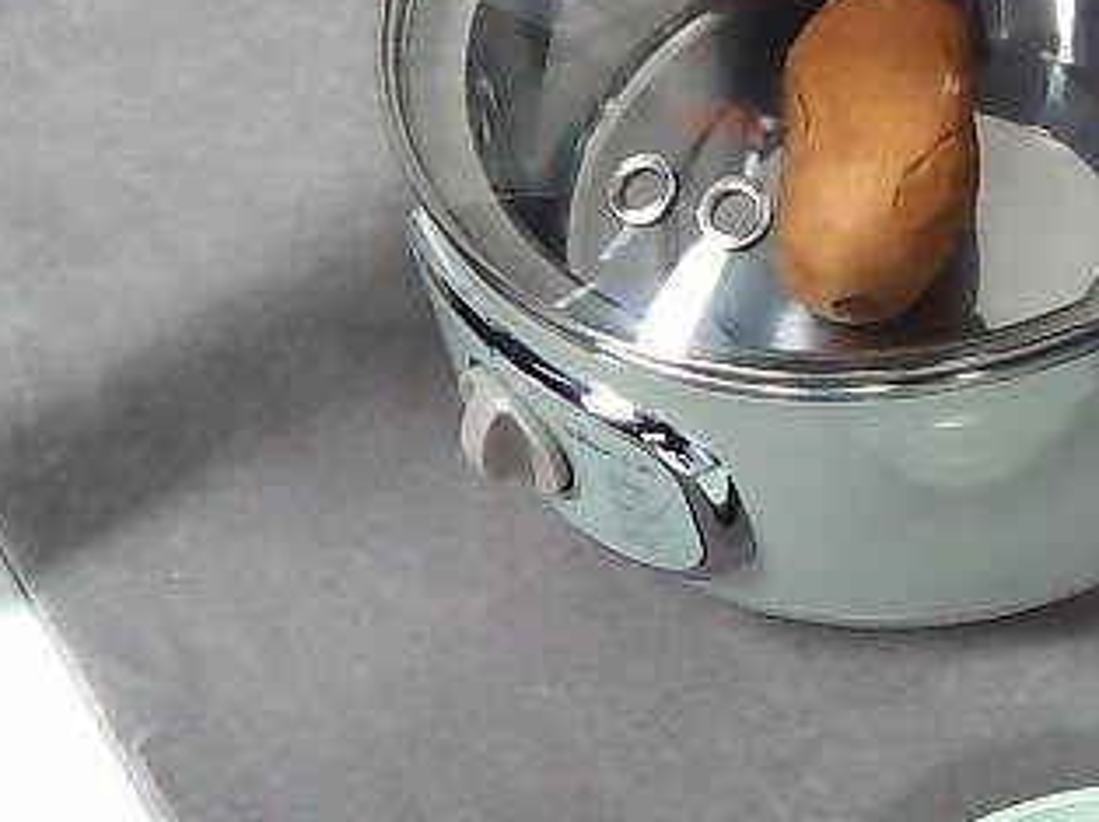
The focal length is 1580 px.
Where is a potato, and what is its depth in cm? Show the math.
Location: (880, 71)
Endpoints: (784, 146), (979, 158)
Size in the image = sqrt((979 - 784)^2 + (158 - 146)^2) = 195 px
Real size: about 4.9 cm
Distance from the camera = focal length * real size / size in the image = 1580 * 4.9 / 195 = 39.7 cm
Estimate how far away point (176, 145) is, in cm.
59.9
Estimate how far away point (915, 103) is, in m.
0.397
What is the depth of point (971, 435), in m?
0.336
